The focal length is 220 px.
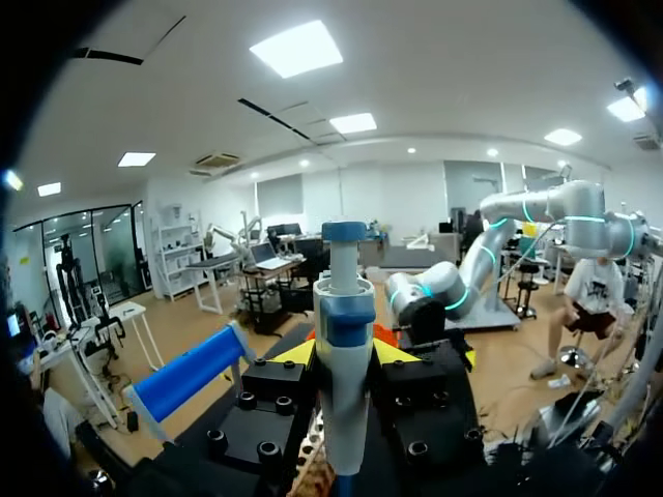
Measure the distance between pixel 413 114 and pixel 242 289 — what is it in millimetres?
3623

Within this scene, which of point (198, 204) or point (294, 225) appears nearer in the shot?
point (198, 204)

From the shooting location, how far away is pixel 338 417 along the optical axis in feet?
0.266

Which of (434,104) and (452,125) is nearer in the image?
(434,104)

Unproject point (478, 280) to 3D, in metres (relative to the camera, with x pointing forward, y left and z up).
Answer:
(0.564, -0.400, -0.061)

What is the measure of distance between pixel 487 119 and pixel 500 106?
51.2 centimetres

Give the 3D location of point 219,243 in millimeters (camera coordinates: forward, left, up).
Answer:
(4827, 3055, 387)

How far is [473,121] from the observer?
7.942 ft

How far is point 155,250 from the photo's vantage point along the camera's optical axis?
10.819ft

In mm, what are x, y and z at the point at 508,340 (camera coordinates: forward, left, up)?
(1641, -1658, -810)

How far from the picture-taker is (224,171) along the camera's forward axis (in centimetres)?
422.8

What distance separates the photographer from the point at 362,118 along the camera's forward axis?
2.606m

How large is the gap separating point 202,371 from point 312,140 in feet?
12.750

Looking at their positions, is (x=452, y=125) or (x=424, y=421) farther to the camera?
(x=452, y=125)

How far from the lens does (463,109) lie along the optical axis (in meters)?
2.101

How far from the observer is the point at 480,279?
566 millimetres

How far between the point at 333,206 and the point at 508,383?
5.182 metres

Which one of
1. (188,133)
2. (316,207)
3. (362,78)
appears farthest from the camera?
(316,207)

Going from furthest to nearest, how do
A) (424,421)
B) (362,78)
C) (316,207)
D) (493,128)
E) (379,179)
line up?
(316,207) → (379,179) → (493,128) → (362,78) → (424,421)

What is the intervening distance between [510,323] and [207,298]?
179.35 inches

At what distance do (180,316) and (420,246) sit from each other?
12.188 ft

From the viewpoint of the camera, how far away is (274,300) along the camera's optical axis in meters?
2.750

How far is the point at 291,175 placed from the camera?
18.438 feet
